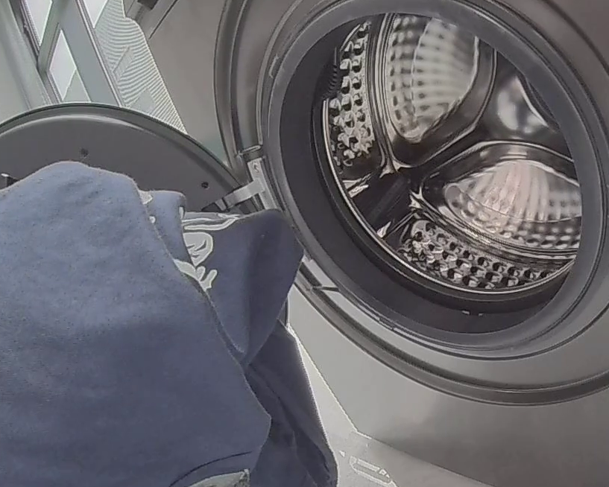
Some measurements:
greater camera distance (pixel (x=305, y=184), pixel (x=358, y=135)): pixel (x=358, y=135)
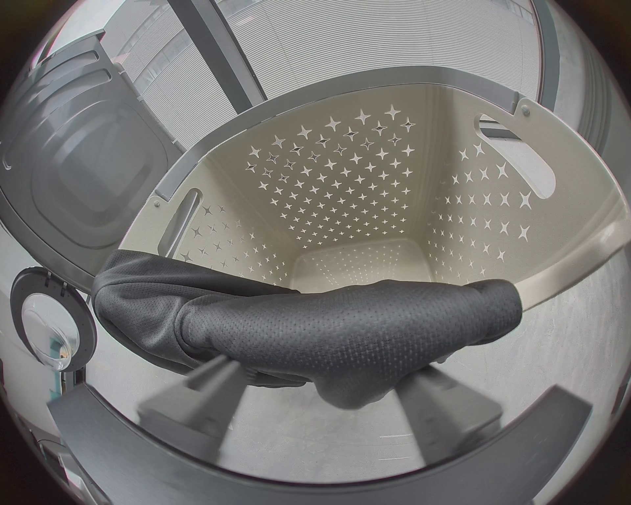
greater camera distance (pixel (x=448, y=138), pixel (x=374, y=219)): pixel (x=374, y=219)
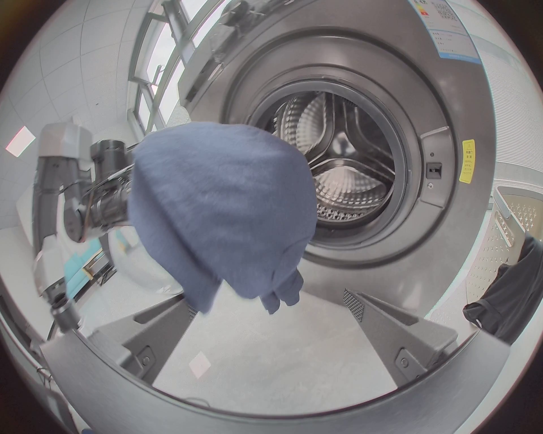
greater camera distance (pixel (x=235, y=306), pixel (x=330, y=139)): pixel (x=235, y=306)
